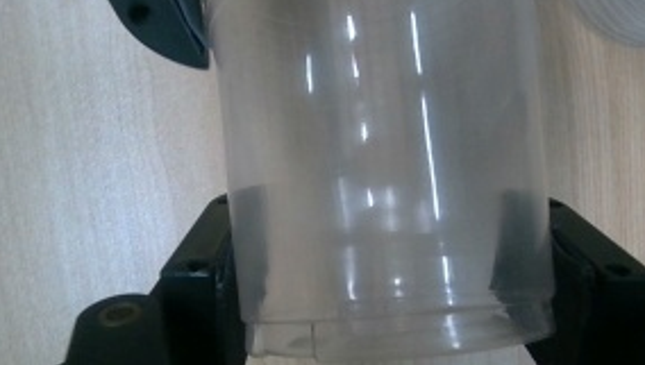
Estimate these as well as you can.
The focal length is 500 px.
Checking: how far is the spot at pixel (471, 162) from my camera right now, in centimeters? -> About 6.8 cm.
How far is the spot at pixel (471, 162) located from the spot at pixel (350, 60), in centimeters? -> About 2.2 cm.
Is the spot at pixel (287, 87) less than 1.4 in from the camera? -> No.
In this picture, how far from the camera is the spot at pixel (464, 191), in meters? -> About 0.067 m.
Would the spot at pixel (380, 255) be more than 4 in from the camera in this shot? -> No.
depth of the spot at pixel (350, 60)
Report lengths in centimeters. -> About 6.7 cm.
